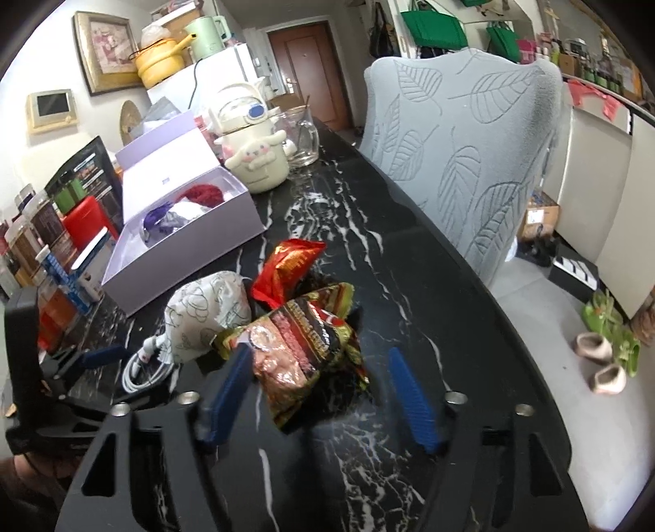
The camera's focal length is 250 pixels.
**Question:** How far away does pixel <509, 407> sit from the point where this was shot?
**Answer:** 4.2 in

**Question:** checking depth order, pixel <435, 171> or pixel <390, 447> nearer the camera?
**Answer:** Pixel <390, 447>

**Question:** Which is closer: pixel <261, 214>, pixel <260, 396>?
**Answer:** Pixel <260, 396>

